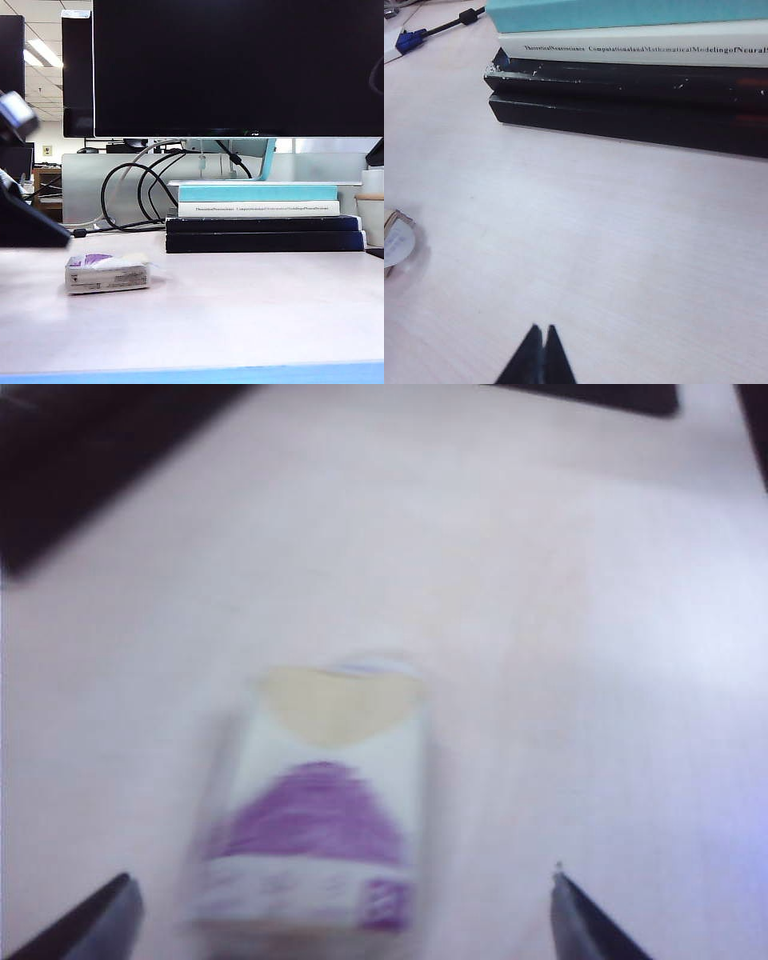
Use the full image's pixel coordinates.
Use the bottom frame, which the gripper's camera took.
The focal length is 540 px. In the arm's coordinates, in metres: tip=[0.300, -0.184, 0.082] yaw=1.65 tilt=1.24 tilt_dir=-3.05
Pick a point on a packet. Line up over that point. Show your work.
Packet: pixel (318, 798)
Spot straight below the gripper: (350, 941)
Offset right in the image ≈ -0.010 m
Offset up in the image ≈ 0.032 m
Image right, in the arm's axes = (cos(yaw), sin(yaw)) = (cos(1.65), sin(1.65)) = (-0.079, 0.997)
Image up, in the arm's axes = (-sin(yaw), cos(yaw)) = (-0.997, -0.079)
Move = offset right × image right + offset up × image up = -0.010 × (-0.079, 0.997) + 0.032 × (-0.997, -0.079) = (-0.031, -0.012) m
Target = tip + move = (0.300, -0.184) + (-0.031, -0.012) = (0.269, -0.196) m
Distance to move = √((-0.031)² + (-0.012)²) = 0.033 m
Lined up already (within 0.02 m)? 0.033 ≥ 0.02, so no
